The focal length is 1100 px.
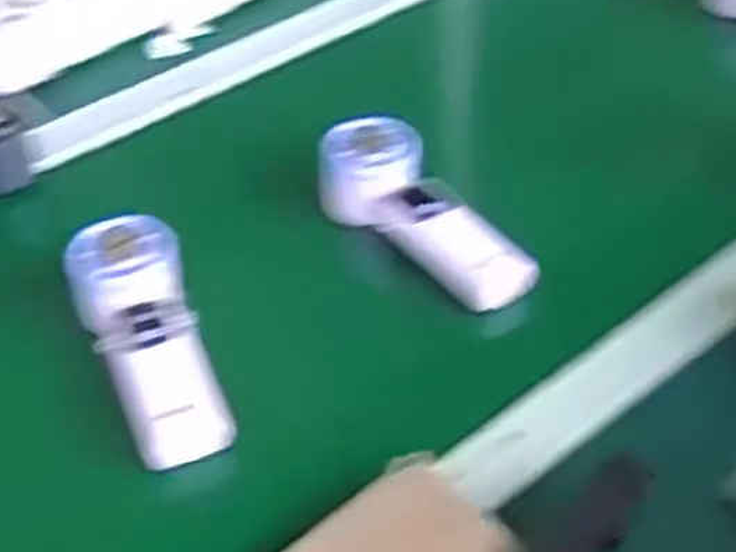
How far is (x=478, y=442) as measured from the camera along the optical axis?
602 millimetres

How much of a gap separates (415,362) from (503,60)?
513 mm

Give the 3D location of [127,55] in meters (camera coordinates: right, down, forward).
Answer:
(-0.203, -0.186, 0.918)

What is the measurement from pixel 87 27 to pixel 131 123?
0.116 m

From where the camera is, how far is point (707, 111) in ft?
3.383

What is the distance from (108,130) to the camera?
2.727 ft

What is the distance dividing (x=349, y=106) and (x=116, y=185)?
228 millimetres

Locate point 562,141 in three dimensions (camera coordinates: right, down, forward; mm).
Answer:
(205, -141, 1158)

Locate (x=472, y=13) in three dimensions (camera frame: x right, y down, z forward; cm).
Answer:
(10.0, -25.1, 104.6)

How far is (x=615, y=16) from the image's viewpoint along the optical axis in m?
1.075

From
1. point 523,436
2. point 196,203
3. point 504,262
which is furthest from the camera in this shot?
point 196,203

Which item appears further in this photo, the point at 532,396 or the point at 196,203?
the point at 196,203

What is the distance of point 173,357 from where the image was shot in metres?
0.640

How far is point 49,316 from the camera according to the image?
2.757 feet

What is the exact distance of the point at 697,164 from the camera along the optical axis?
3.476 feet

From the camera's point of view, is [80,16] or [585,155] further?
[585,155]

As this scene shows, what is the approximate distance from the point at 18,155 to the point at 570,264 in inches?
24.62

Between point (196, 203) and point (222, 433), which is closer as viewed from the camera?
point (222, 433)

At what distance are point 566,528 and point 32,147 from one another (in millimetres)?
484

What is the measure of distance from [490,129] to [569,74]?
0.326 ft

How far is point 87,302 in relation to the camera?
26.11 inches

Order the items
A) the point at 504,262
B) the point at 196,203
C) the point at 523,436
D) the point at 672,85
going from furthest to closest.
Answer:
the point at 672,85 → the point at 196,203 → the point at 504,262 → the point at 523,436

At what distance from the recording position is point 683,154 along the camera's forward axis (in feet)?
3.506
